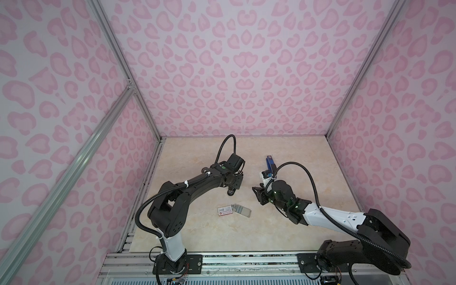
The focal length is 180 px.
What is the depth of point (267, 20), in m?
0.77
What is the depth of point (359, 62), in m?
0.89
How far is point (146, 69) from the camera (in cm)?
90.8
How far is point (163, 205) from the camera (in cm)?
49.8
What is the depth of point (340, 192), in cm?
97.5
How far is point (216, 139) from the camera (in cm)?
122.3
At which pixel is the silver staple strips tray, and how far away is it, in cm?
(241, 210), 90.0 cm
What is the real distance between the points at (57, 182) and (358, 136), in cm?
133.4
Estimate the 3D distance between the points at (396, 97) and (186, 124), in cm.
109.6
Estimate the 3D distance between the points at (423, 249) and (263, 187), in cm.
62.2
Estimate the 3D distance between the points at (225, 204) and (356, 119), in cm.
87.1
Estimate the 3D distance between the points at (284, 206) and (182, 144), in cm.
79.0
